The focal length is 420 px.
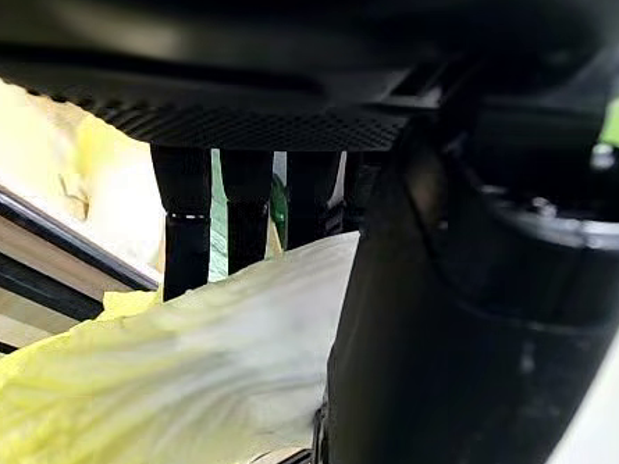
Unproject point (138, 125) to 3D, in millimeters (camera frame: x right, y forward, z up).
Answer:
(-34, 84, 21)

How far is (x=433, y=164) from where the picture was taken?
51mm

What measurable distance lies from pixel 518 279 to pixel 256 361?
9.4cm

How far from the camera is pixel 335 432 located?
7.2 centimetres

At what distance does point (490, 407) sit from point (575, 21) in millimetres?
46

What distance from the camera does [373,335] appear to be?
6.0cm

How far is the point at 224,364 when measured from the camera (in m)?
0.12

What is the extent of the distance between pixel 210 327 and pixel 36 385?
56mm

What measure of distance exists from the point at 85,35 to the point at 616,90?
0.07 meters

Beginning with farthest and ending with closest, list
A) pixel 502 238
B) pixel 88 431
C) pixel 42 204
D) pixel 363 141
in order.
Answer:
pixel 42 204
pixel 88 431
pixel 363 141
pixel 502 238

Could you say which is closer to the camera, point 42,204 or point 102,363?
point 102,363

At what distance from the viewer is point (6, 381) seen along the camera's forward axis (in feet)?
0.42

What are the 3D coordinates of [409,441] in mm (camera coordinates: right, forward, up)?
(15, 60, -30)

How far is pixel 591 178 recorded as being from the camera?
0.05m

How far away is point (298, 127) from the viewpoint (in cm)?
8.0

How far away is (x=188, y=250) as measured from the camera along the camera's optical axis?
0.504 feet

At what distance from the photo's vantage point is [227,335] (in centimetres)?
12.8

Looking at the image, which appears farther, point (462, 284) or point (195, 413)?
point (195, 413)

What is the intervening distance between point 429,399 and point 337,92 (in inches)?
1.74

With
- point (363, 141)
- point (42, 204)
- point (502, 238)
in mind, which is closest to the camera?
point (502, 238)

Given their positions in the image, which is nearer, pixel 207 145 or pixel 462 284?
pixel 462 284

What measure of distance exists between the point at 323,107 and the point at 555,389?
0.05m

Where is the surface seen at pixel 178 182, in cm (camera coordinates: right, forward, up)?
(-4.3, 13.9, 1.6)
